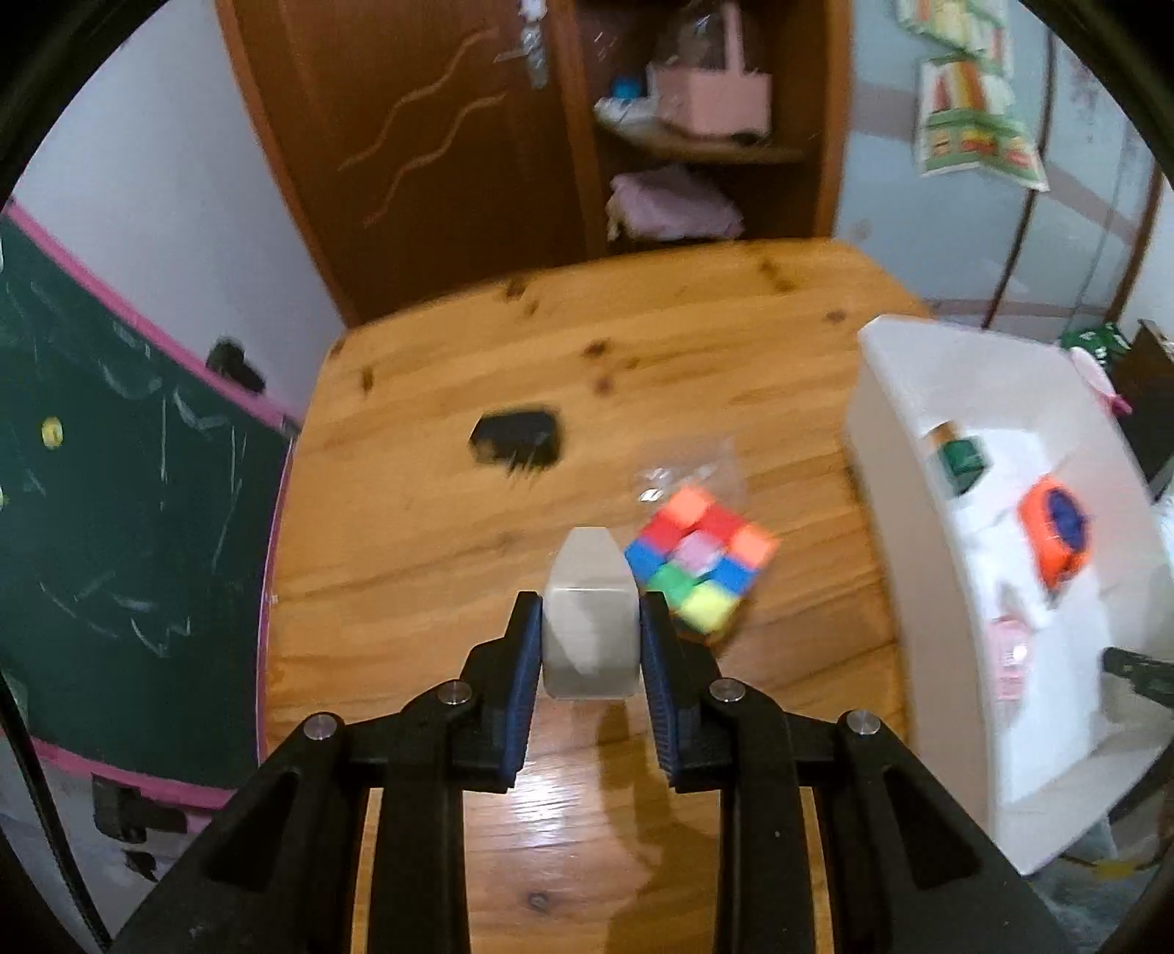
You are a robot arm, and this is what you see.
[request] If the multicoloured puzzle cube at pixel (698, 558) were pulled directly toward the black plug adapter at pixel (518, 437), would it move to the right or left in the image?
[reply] Left.
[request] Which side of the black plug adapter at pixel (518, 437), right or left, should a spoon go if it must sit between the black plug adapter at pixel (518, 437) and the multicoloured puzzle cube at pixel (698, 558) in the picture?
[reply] Right.
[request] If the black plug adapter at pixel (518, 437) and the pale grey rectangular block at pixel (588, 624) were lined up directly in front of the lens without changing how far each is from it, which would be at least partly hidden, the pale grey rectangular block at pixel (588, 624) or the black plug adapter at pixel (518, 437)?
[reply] The black plug adapter.
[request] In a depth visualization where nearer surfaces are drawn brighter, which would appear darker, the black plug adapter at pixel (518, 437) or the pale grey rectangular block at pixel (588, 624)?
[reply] The black plug adapter.
